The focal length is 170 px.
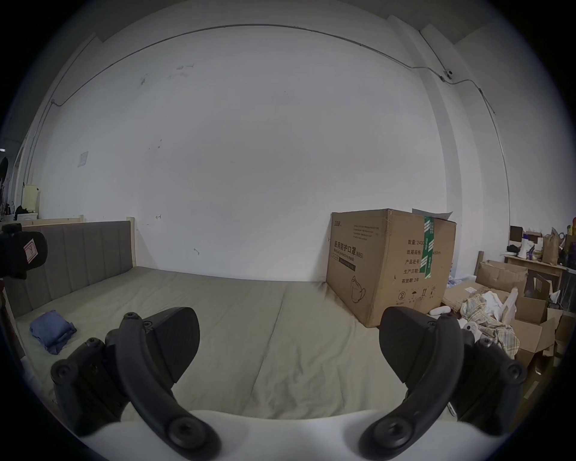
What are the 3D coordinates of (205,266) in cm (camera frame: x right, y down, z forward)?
(-57.4, 24.8, 107.4)

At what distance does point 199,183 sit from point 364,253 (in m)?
1.088

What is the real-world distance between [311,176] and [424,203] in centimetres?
117.3

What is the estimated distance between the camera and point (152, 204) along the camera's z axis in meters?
0.989

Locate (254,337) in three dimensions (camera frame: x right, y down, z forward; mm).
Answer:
(-114, 369, 507)

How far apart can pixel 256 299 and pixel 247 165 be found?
2.747 feet

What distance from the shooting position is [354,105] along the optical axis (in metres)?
1.131

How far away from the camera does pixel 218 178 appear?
3.440 ft

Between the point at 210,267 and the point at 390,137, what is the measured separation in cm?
181.1

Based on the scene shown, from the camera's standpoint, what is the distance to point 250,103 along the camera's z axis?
3.378 feet

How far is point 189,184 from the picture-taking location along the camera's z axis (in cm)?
102.2

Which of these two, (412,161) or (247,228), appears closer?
(247,228)

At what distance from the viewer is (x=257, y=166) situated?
3.534ft

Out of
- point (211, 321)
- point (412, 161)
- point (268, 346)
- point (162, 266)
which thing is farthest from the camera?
point (412, 161)

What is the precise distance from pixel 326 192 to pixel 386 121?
971 millimetres

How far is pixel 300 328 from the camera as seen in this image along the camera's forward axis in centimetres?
59.0

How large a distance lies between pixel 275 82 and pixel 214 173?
0.896 m

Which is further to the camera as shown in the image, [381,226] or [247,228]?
[247,228]

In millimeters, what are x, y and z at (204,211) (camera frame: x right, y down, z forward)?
(-558, -128, 1052)

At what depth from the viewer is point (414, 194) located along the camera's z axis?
1266 millimetres

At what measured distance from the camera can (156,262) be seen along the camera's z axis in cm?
101.9

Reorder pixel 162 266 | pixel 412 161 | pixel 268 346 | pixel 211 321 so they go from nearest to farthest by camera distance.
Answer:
pixel 268 346
pixel 211 321
pixel 162 266
pixel 412 161

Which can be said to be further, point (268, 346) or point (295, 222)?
point (295, 222)
